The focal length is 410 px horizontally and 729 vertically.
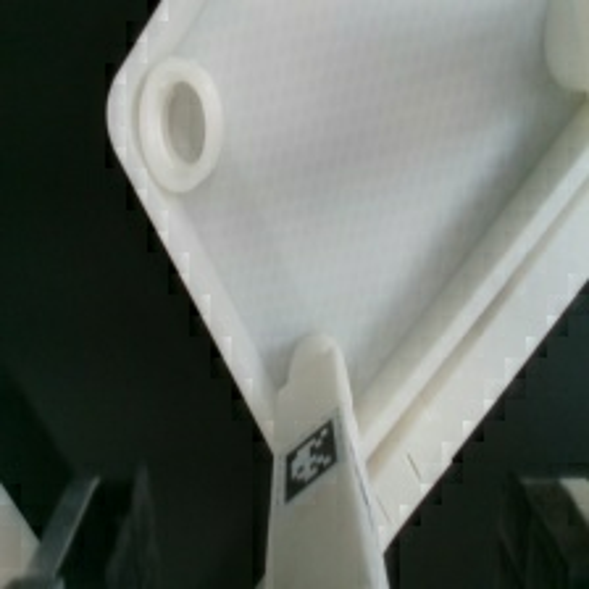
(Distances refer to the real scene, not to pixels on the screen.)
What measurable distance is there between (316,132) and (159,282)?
0.310 ft

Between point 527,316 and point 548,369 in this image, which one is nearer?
point 527,316

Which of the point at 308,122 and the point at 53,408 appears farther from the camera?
the point at 53,408

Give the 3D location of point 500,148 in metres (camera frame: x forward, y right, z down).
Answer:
(0.210, 0.102, -0.040)

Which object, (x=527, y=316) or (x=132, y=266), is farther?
(x=132, y=266)

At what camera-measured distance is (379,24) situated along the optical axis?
20.2 centimetres

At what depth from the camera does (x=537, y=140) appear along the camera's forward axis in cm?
20.8

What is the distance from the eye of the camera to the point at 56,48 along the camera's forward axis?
20.6cm

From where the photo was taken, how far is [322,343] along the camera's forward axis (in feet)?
0.712

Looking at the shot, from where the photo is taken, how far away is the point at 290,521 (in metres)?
0.132

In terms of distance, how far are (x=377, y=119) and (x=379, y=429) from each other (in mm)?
87

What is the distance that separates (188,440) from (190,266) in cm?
6.8

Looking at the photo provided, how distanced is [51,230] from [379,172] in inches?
6.76

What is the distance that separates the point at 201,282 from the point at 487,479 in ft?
0.559

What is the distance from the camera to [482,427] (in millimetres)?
232

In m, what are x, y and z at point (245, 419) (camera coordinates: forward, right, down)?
(0.232, -0.030, 0.041)

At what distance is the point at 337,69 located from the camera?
205 mm

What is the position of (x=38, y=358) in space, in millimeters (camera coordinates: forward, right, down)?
(228, -142, 21)

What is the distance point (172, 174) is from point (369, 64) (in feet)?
0.327

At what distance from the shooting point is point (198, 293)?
195 millimetres

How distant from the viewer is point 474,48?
0.204 metres
